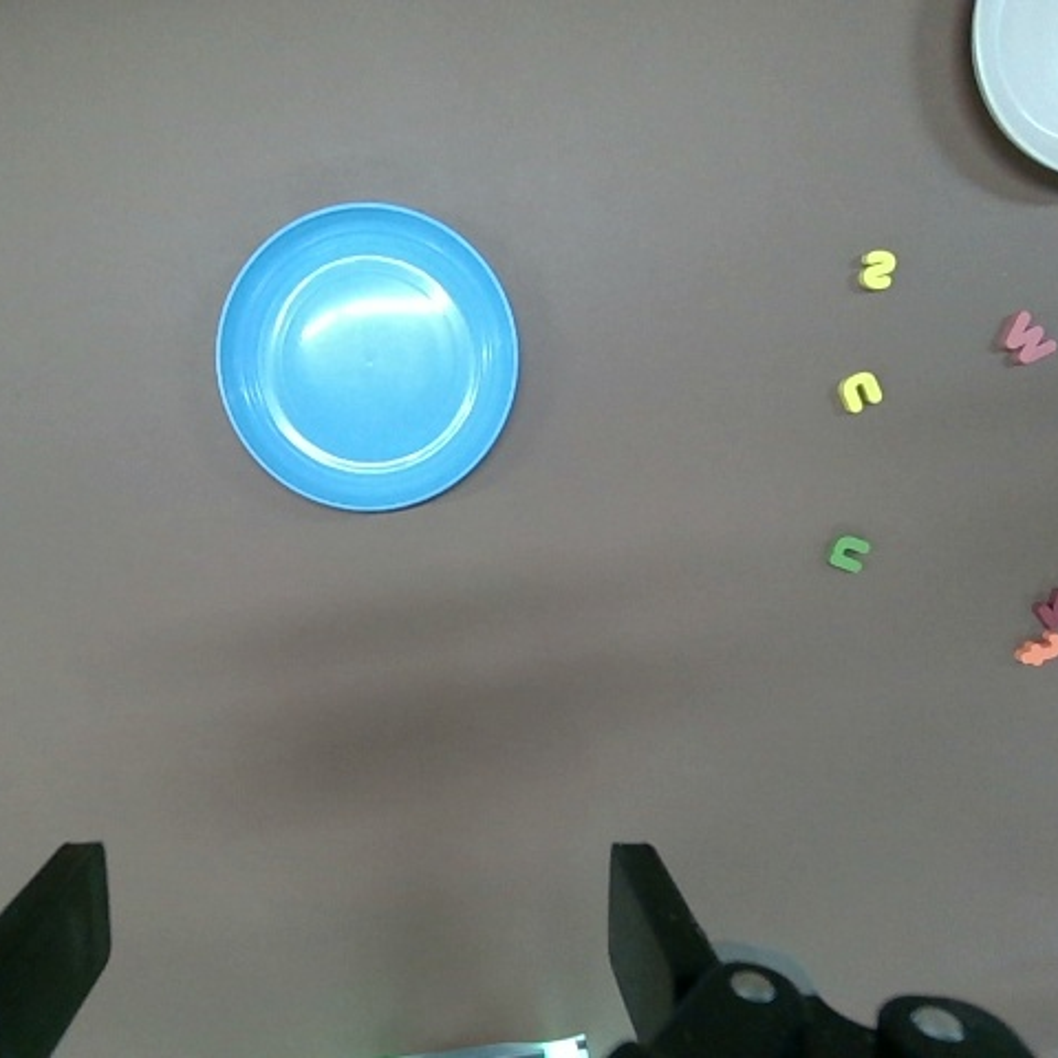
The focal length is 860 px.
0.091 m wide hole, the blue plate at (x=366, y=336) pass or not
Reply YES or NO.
NO

